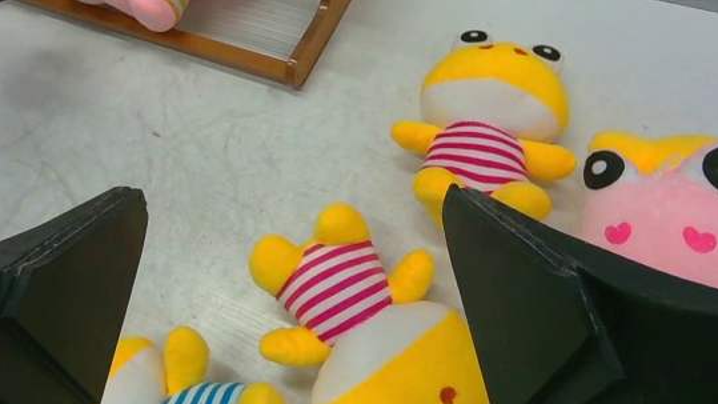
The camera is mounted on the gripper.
Compared with the gripper, is the pink-striped shirt seen at x=337, y=287 farther left? Return a boolean.
False
Judging by the photo, is the pink toy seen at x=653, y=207 more to the left or more to the right than the pink-striped shirt seen at x=337, y=287?
Right.
gripper close to the heart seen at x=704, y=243: should it move right or left to back off?
Left.
If the camera-carrying gripper advances 4 centimeters, do the fingertips travel past the point even with the pink-striped shirt seen at x=337, y=287? Return a boolean.
False
If the robot picked up the pink-striped shirt seen at x=337, y=287, which way would it have to carry it in the image to reach the pink toy, down or up?
Up.
